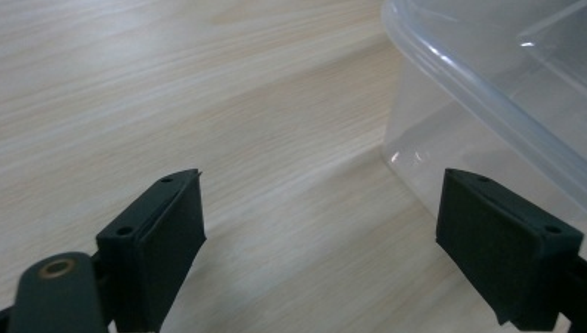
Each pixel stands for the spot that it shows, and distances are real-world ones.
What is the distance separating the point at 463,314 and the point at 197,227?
0.095 meters

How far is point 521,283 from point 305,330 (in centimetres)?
6.5

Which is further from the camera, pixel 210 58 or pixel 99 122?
pixel 210 58

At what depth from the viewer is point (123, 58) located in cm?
15.4

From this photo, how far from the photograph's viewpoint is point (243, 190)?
0.126m

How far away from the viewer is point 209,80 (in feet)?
0.496

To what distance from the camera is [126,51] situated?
156mm

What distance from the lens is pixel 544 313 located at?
65 mm

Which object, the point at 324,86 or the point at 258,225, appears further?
the point at 324,86

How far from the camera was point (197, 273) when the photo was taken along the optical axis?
110 millimetres

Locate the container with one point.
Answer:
[501, 83]

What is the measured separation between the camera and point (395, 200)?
129 millimetres

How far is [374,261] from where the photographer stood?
11.7 centimetres

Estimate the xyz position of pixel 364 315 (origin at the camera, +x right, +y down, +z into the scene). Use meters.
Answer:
(0.024, 0.050, 0.108)

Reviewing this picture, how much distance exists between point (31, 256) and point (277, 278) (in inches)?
3.25

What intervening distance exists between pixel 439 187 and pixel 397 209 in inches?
0.74

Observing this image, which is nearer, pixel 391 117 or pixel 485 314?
pixel 485 314

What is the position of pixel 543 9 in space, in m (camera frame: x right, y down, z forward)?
(0.157, -0.099, 0.198)
